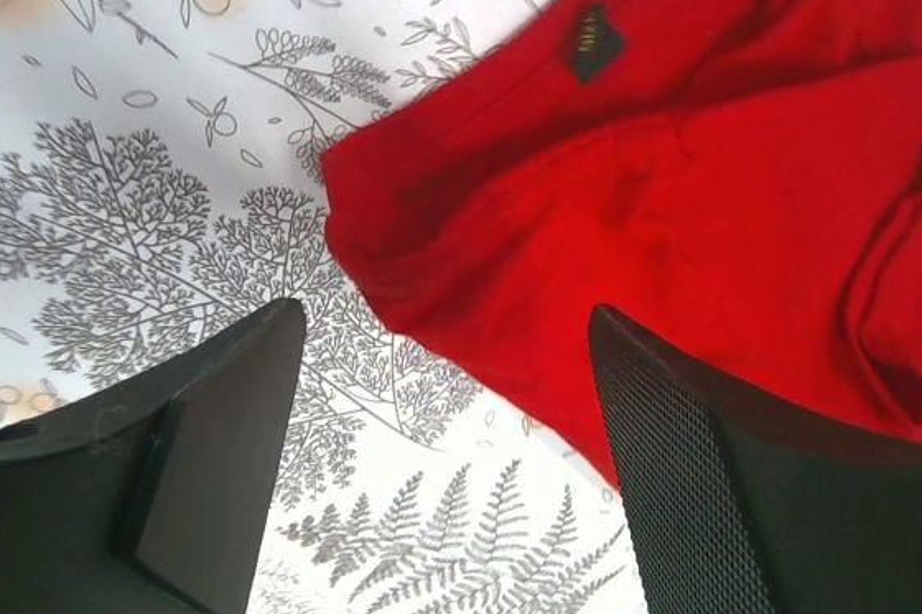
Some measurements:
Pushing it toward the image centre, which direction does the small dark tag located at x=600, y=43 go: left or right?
left

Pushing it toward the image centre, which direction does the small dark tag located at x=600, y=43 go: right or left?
left

